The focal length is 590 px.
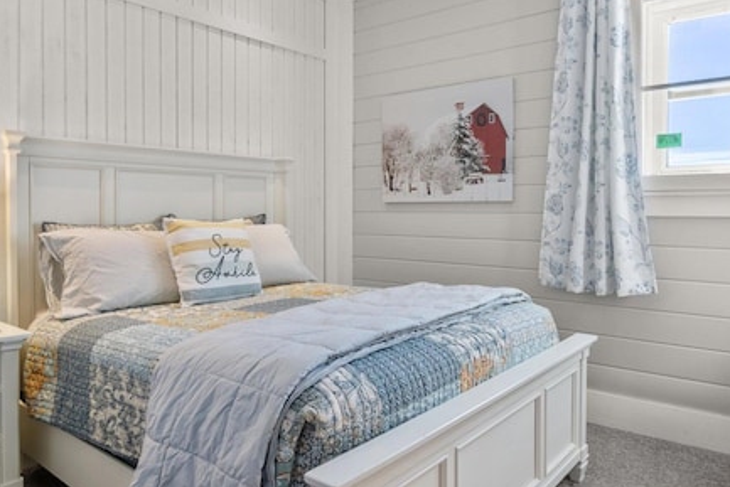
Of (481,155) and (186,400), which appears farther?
(481,155)

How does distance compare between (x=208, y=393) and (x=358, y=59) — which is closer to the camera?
(x=208, y=393)

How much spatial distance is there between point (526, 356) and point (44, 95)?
2383mm

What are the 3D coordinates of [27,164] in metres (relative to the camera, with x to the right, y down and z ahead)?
(-1.46, -0.35, 2.65)

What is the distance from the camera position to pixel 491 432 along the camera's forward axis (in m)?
1.80

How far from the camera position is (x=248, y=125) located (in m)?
3.60

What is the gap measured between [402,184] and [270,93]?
1.01 m

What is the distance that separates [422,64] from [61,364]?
259 centimetres

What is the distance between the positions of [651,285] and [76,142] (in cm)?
276

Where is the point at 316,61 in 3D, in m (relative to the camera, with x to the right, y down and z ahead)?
(-0.33, -1.25, 4.00)

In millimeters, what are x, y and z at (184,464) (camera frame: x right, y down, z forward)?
(-438, 537, 1517)

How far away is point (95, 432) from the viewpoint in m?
1.96

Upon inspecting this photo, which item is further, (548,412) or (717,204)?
(717,204)

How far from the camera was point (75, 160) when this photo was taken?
2.80m

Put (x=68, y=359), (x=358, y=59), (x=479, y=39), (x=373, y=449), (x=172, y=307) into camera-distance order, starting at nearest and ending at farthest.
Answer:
(x=373, y=449) → (x=68, y=359) → (x=172, y=307) → (x=479, y=39) → (x=358, y=59)

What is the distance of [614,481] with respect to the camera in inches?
96.3

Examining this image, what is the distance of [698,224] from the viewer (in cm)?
270

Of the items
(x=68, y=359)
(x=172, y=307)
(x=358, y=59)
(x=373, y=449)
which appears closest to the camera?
(x=373, y=449)

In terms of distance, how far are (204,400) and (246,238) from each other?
1.44 meters

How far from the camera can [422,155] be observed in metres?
3.68

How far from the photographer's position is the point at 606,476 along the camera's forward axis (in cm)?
249

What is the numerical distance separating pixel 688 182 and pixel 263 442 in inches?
91.6

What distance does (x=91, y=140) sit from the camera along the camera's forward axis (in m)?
2.89
